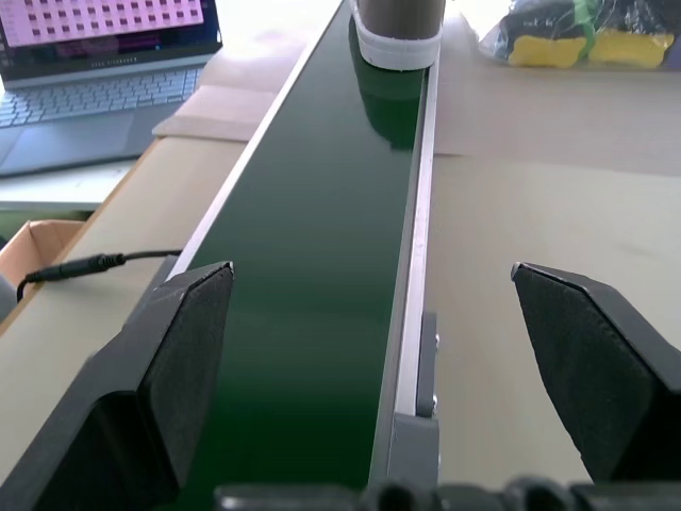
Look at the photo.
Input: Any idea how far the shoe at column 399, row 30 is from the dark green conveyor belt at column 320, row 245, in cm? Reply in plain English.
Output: The 3D distance between the shoe at column 399, row 30 and the dark green conveyor belt at column 320, row 245 comes to 17.9 cm.
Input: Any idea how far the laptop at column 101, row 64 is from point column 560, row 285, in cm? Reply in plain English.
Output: The 3D distance between the laptop at column 101, row 64 and point column 560, row 285 comes to 70.3 cm.
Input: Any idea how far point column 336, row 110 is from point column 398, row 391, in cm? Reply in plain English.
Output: The 3D distance between point column 336, row 110 and point column 398, row 391 comes to 16.8 cm.
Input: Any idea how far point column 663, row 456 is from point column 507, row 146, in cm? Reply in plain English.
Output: The 3D distance between point column 663, row 456 and point column 507, row 146 comes to 30.0 cm.
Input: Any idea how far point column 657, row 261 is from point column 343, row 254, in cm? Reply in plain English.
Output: The 3D distance between point column 657, row 261 and point column 343, row 254 comes to 20.1 cm.
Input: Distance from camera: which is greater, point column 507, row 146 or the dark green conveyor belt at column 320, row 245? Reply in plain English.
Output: Measured from the camera, the farther of point column 507, row 146 and the dark green conveyor belt at column 320, row 245 is point column 507, row 146.
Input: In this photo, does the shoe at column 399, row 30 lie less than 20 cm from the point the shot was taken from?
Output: No.
